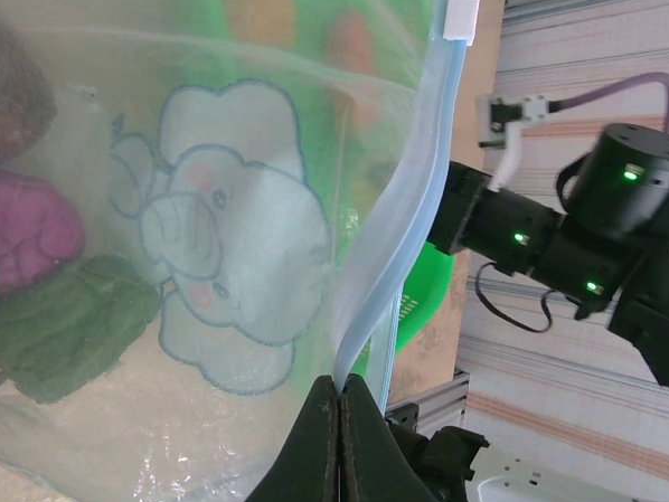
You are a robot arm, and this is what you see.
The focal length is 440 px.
How much distance separates the camera from the point at (215, 397), in inches? A rough figure will do.

11

How far back from the lens is the point at (293, 201), in inches? A rough figure will do.

10

Who's closer to the camera, the point at (114, 237) or the point at (592, 110)?

point at (114, 237)

the depth at the point at (175, 252), in inches? A rough figure will do.

10

Guess how far the point at (526, 55) is from the lens. [inches] A rough figure will do.

32

Could you tell me how far apart the point at (215, 397) and the point at (293, 201) really are, in inches? A rough figure will do.

5

